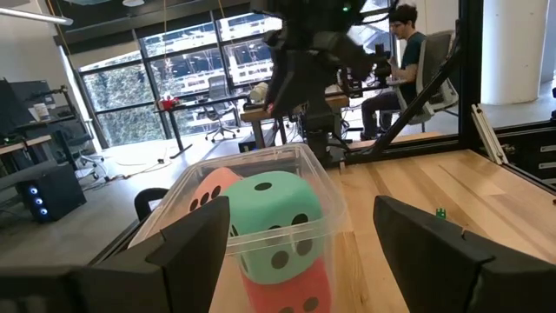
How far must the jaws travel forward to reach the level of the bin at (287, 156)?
approximately 13 in

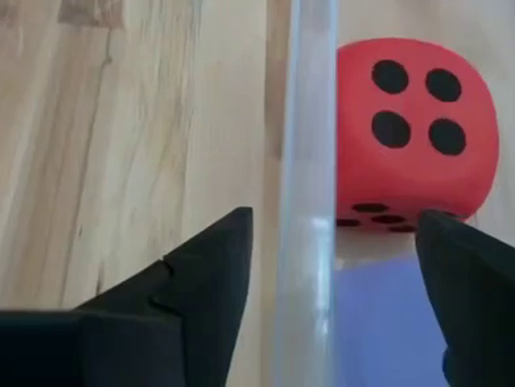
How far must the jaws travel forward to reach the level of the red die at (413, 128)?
approximately 3 in

